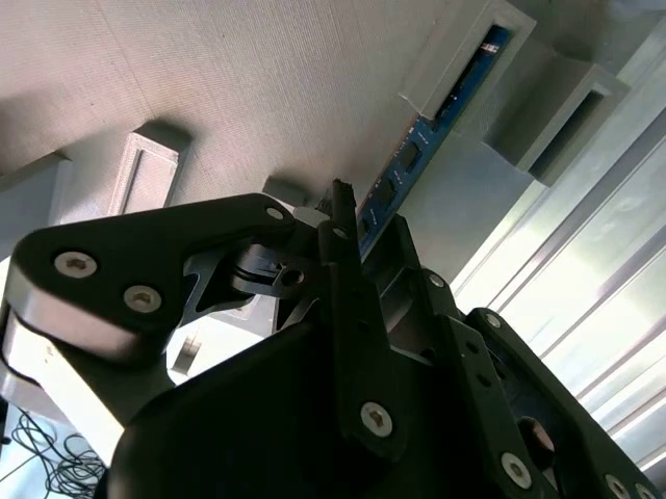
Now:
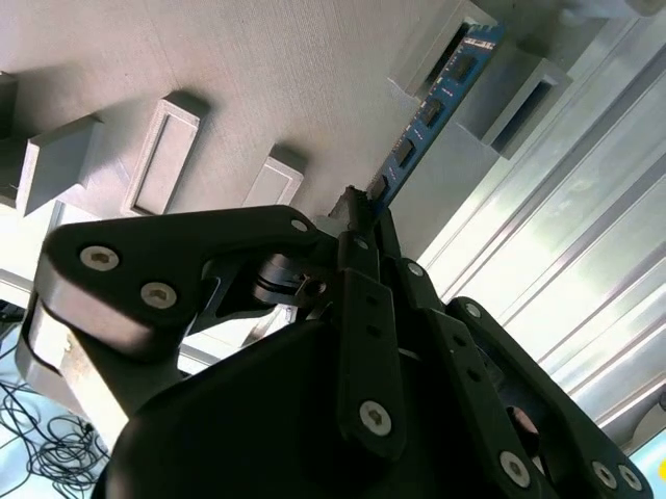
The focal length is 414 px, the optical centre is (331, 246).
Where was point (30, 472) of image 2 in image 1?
[49, 490]
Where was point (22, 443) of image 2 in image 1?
[40, 461]
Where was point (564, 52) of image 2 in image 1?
[611, 52]
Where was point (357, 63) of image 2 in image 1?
[362, 78]
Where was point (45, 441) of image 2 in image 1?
[61, 459]
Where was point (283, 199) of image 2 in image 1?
hidden
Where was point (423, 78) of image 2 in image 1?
[444, 93]
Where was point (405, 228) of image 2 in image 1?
[424, 262]
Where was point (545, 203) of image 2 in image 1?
[586, 226]
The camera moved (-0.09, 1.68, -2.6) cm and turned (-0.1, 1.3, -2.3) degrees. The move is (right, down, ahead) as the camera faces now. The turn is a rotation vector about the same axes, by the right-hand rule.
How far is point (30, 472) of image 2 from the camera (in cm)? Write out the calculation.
Match in image 1: (49, 490)
Lens distortion: small
With the camera's turn undone = (49, 490) rotated by (0.1, -1.3, 2.3) degrees = (26, 481)
Shift in y = 481 - 472 = 9 px, too small to triangulate
Depth by eye: about 149.1 cm
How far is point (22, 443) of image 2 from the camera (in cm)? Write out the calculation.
Match in image 1: (40, 461)
Lens distortion: small
With the camera's turn undone = (40, 461) rotated by (0.1, -1.3, 2.3) degrees = (17, 451)
Shift in y = 451 - 443 = 8 px, too small to triangulate
Depth by eye: about 142.3 cm
